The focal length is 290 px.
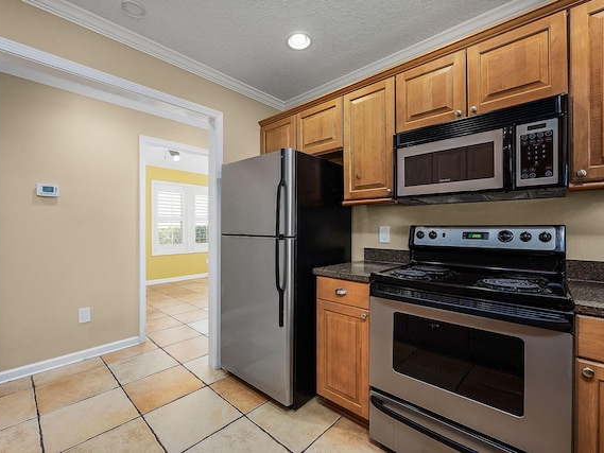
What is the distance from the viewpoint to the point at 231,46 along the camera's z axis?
2.16m

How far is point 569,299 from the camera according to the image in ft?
3.83

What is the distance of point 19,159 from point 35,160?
4.0 inches

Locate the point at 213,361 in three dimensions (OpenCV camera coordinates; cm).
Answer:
(-78, 118, 254)

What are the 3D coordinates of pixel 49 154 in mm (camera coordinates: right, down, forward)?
(-2229, -636, 2492)

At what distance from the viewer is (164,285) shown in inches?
234

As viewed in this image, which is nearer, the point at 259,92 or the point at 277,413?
the point at 277,413

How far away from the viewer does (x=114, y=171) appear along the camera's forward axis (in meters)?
2.91

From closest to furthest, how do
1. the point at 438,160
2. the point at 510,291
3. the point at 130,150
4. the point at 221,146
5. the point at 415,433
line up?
the point at 510,291, the point at 415,433, the point at 438,160, the point at 221,146, the point at 130,150

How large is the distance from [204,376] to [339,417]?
1160 millimetres

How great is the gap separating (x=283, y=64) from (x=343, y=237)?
150 cm

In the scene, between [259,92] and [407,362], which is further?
[259,92]

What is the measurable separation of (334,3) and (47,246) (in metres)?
2.96

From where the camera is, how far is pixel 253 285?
2.15 m

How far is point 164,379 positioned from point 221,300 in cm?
77

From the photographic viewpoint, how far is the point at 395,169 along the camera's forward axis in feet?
6.53

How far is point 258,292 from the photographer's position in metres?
2.11

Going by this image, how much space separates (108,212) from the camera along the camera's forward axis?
2882 millimetres

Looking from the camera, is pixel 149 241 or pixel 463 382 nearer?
pixel 463 382

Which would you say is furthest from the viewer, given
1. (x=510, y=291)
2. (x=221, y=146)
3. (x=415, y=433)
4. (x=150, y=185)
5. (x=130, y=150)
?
(x=150, y=185)

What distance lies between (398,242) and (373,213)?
0.31 m

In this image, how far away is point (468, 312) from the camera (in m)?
1.38

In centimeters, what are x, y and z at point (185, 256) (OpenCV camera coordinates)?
(-266, 67, 655)
